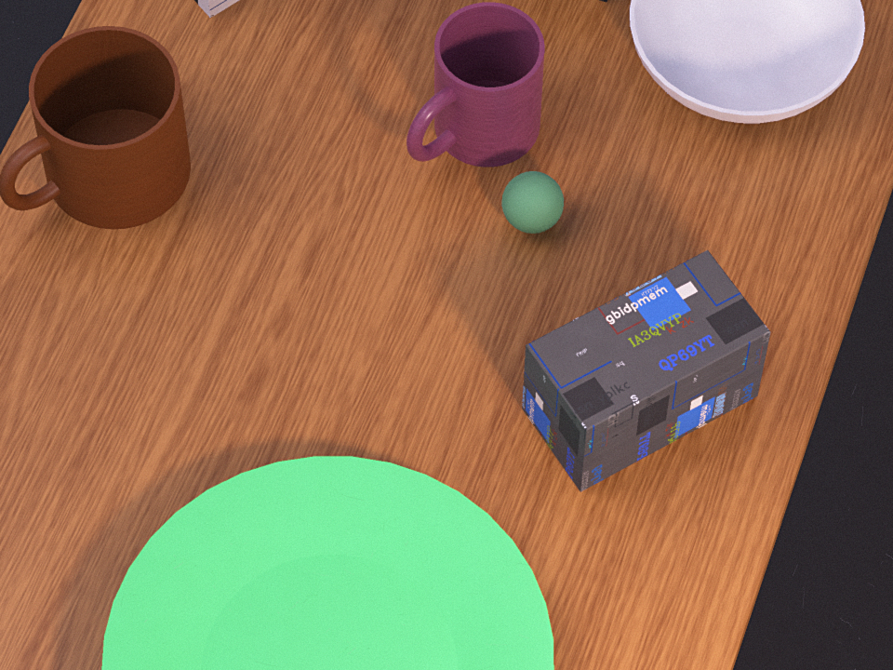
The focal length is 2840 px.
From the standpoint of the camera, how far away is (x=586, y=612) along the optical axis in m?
1.636

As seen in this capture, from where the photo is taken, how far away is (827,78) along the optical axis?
1.806 m

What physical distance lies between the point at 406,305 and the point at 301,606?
0.213 meters

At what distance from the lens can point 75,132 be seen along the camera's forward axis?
179.9 cm

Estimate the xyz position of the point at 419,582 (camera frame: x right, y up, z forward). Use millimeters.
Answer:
(-15, -143, 1640)

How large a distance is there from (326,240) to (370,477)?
0.594ft

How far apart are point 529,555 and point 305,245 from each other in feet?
0.829

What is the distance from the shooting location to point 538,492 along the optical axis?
167.5 cm

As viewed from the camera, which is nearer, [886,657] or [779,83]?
[779,83]

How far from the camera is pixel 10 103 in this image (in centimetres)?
288.1

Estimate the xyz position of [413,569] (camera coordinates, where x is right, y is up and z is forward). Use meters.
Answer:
(-0.019, -0.136, 1.643)

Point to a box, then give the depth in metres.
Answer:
(644, 369), 1.628 metres

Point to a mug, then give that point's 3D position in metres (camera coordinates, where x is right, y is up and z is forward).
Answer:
(105, 109), at (-0.217, 0.143, 1.806)

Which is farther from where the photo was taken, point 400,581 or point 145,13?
point 145,13

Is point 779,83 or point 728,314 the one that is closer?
point 728,314

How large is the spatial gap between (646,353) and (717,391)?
6.0cm

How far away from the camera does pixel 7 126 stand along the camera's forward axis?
2867 millimetres

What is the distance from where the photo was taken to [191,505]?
1.642 meters

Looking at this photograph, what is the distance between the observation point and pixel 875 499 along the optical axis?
265.8 centimetres
